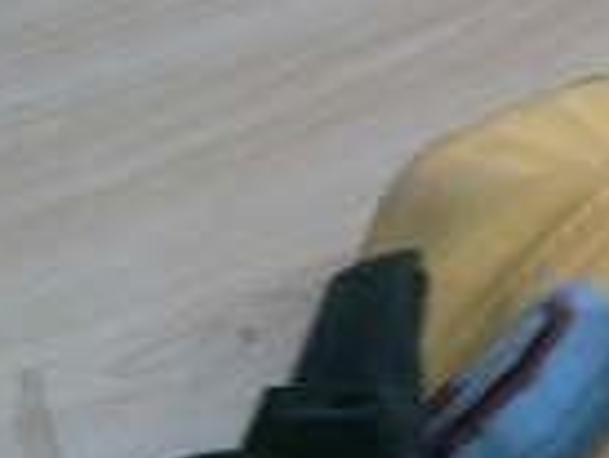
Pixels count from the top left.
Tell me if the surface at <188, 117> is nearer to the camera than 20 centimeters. Nope.
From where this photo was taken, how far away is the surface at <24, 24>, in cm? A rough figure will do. 37
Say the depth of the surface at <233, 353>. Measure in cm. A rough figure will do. 28
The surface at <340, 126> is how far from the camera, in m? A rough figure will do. 0.32
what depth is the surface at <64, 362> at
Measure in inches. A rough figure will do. 11
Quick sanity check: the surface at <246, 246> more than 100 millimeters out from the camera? Yep.
